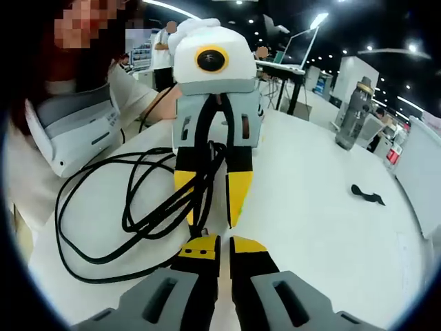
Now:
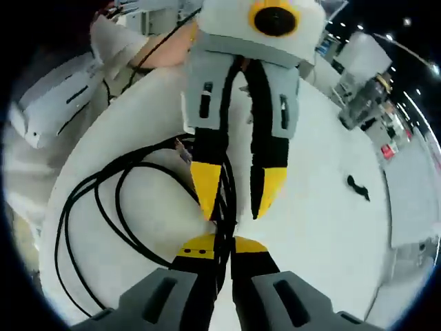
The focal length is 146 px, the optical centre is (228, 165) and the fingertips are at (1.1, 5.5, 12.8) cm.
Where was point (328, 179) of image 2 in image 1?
[329, 192]
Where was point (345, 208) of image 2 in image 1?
[357, 215]
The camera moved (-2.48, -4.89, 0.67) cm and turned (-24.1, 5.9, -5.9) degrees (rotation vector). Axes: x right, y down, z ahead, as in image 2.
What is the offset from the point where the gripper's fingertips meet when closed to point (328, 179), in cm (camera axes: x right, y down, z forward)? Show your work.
In image 1: (329, 192)
Lens distortion: too large to triangulate
Depth ≈ 19.9 cm
Right of the camera ≈ 16.5 cm
Down from the camera ≈ 2.3 cm
Offset = (right, down, depth) - fingertips = (16.5, 2.3, 19.9) - (1.1, 5.5, 12.8) = (15.4, -3.2, 7.1) cm
Between the fingers? no
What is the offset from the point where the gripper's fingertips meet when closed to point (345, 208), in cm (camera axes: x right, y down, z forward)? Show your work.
In image 1: (357, 215)
Lens distortion: too large to triangulate
Depth ≈ 18.6 cm
Right of the camera ≈ 20.5 cm
Down from the camera ≈ 7.5 cm
Offset = (right, down, depth) - fingertips = (20.5, 7.5, 18.6) - (1.1, 5.5, 12.8) = (19.4, 2.0, 5.8) cm
Between the fingers? no
